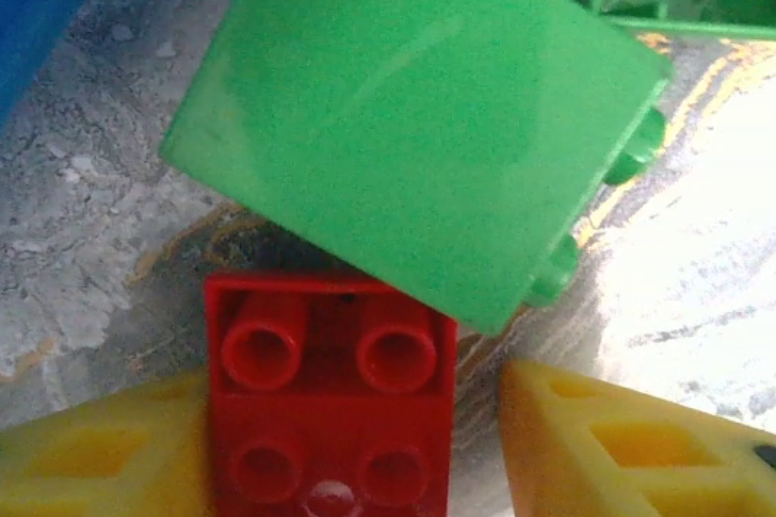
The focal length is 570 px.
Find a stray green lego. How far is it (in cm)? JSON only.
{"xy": [398, 98], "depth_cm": 5.2}
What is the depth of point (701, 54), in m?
0.08
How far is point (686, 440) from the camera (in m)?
0.07
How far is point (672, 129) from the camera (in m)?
0.08
